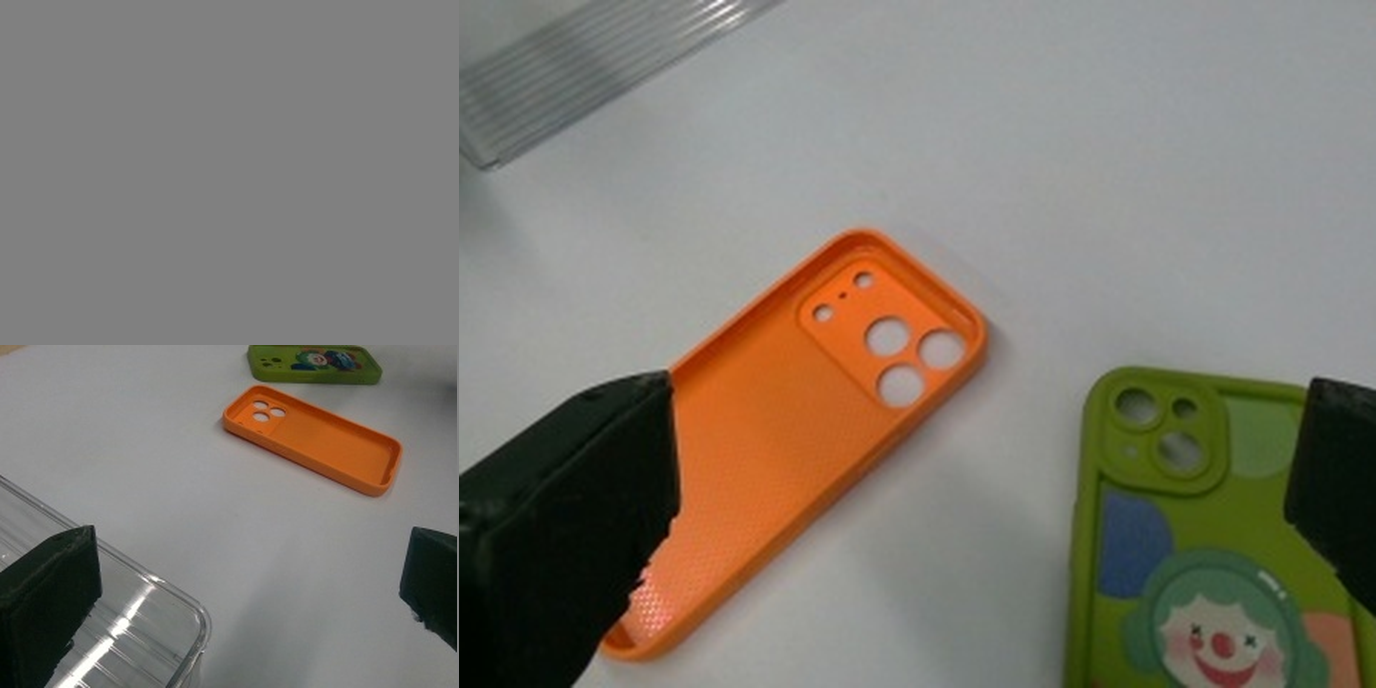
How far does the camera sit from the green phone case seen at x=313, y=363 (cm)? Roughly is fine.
36
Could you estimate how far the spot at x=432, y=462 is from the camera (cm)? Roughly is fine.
28
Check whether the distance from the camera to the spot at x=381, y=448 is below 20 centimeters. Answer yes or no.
no
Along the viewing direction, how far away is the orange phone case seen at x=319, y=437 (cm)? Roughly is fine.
29
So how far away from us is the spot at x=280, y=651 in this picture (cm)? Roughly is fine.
17
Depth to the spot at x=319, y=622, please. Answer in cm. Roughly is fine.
18
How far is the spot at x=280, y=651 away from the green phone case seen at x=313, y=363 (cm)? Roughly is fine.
32
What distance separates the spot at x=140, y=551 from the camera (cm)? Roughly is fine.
20
